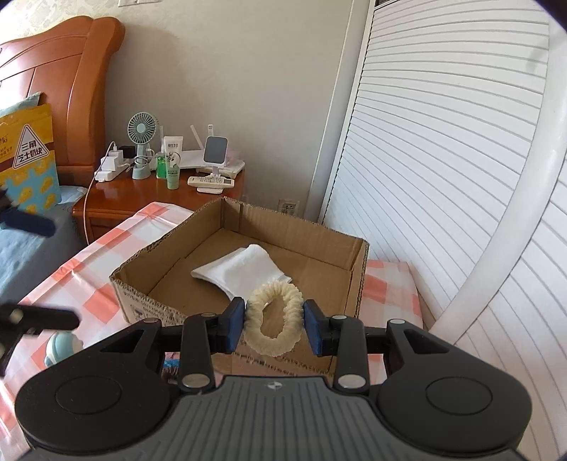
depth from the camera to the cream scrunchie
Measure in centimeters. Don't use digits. thirty-two centimetres
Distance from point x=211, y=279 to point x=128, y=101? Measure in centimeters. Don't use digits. eighty-seven centimetres
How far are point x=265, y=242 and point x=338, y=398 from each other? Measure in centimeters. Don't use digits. forty-one centimetres
